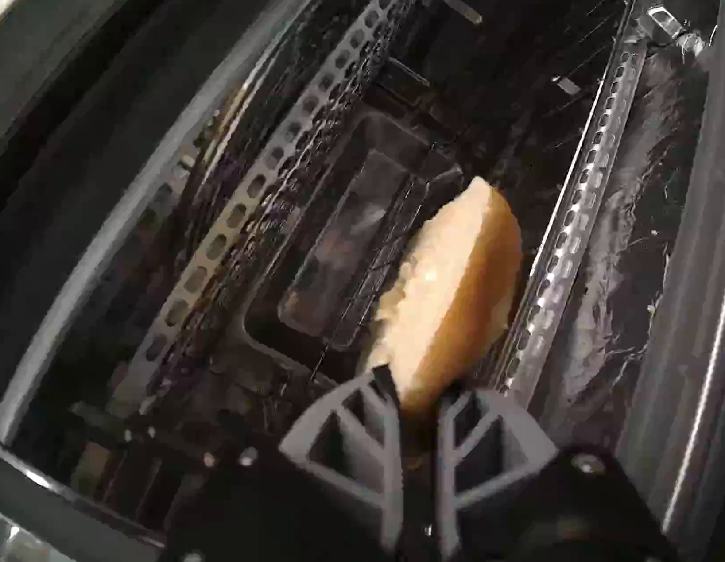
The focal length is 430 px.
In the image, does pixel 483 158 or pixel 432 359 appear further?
pixel 483 158

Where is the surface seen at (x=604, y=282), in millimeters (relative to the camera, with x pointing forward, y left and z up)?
(192, -115, -2)

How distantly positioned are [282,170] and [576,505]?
0.525ft

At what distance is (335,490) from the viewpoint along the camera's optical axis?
0.237 feet

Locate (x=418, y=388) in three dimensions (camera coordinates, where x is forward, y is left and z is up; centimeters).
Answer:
(9.5, -1.2, -2.4)

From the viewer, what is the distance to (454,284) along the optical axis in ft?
0.320

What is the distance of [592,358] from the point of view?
179mm

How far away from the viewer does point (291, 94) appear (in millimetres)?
164

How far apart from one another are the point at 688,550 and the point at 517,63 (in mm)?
329

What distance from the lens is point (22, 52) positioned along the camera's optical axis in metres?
0.080

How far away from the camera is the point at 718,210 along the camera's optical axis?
0.125 m

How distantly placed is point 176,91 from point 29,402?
78 mm

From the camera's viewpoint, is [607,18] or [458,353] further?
[607,18]

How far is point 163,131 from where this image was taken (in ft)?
0.330

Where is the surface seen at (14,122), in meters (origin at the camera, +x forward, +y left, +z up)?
(0.081, 0.072, 0.032)

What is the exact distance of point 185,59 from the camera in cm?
10.2

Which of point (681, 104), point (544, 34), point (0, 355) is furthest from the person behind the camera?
point (544, 34)

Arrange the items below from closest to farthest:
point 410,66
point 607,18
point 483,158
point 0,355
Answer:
point 0,355 → point 607,18 → point 410,66 → point 483,158

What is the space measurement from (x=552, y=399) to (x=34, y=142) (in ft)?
0.660

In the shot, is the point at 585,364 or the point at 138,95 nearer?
the point at 138,95

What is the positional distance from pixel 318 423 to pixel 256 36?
9.7 centimetres

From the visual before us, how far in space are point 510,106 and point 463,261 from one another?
1.031 ft

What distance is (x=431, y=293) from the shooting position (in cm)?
10.3
